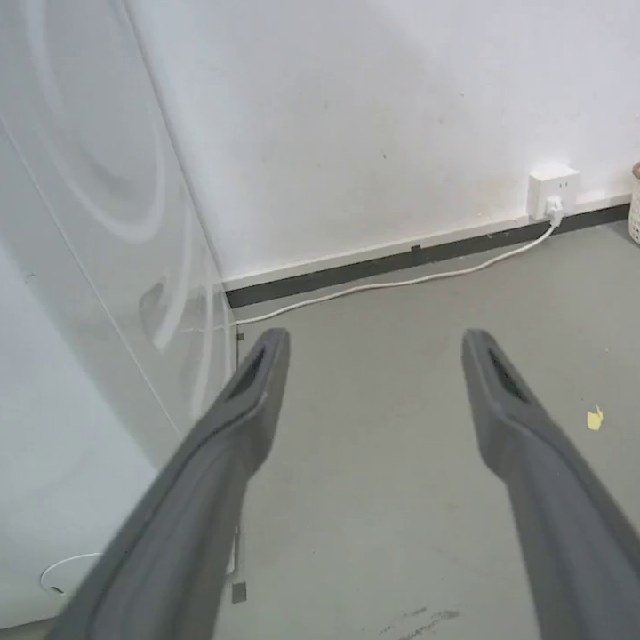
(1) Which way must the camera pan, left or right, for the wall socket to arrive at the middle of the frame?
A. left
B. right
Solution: B.
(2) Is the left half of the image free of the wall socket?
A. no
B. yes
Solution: B.
